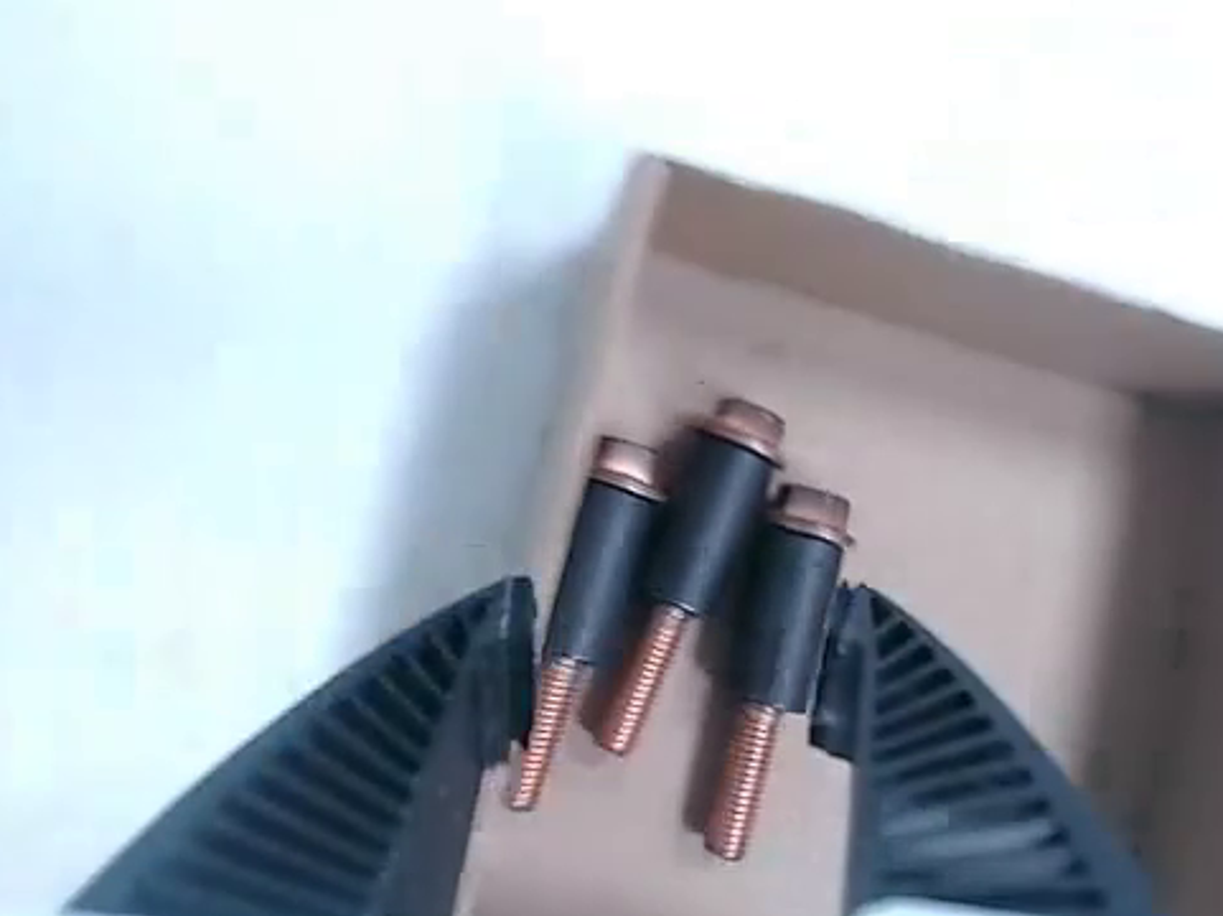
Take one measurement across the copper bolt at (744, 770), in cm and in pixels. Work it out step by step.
True size ~ 3.0 cm
Edge pixels: (721, 856), (763, 706)
Size in pixels = sqrt((763 - 721)**2 + (856 - 706)**2) = 156 px
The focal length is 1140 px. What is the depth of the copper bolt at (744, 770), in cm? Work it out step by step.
Depth = focal length * true size / size in pixels = 1140 * 3.0 / 156 = 21.9 cm
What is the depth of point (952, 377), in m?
0.242
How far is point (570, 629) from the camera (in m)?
0.213
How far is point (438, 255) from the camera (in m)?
0.235
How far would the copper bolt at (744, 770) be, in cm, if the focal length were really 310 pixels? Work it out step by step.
Depth = focal length * true size / size in pixels = 310 * 3.0 / 156 = 6.0 cm
